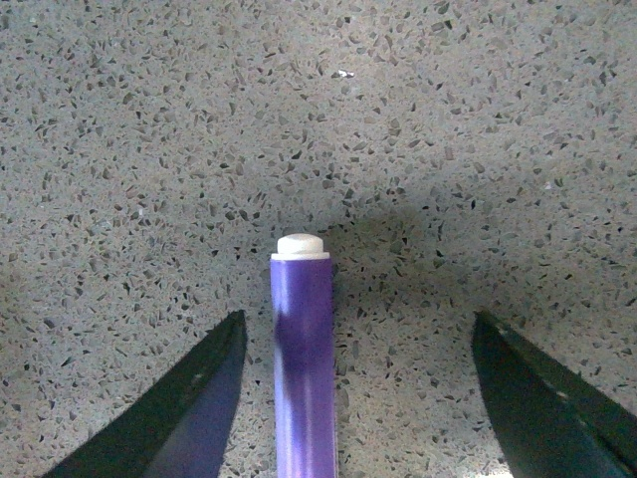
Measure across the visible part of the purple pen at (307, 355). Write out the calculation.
Real span ≈ 1.5 cm
Edges: (275, 357), (334, 355)
Span in the image = √((334 − 275)² + (357 − 355)²) = 59 px
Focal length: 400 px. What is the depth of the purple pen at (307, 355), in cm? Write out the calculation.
Distance = focal length × real span ÷ span in the image = 400 × 1.5 ÷ 59 = 10.2 cm
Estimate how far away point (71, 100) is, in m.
0.11
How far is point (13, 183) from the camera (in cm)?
11.5
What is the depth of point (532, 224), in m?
0.10
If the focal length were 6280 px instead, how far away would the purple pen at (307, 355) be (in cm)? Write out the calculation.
Distance = focal length × real span ÷ span in the image = 6280 × 1.5 ÷ 59 = 159.7 cm
